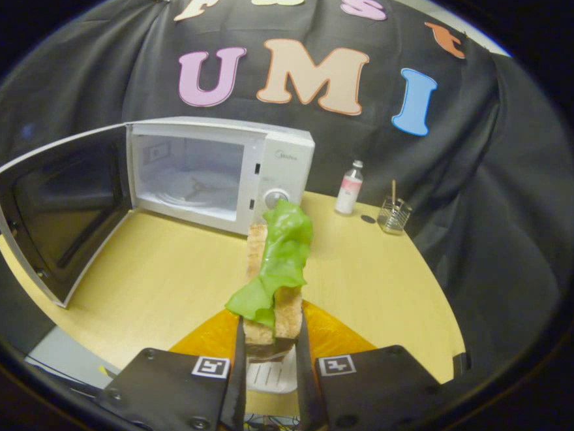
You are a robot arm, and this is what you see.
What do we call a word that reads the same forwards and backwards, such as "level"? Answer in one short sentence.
Such a word is called a palindrome.

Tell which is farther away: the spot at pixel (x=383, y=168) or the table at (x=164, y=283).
spot at pixel (x=383, y=168)

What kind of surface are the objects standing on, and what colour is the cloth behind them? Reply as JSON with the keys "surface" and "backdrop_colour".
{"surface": "light yellow tabletop", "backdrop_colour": "black"}

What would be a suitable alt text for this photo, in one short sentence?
A gripper holds bread topped with a green leaf in front of an open white microwave.

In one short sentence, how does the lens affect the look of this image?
The wide-angle fisheye lens curves straight lines and leaves the corners dark.

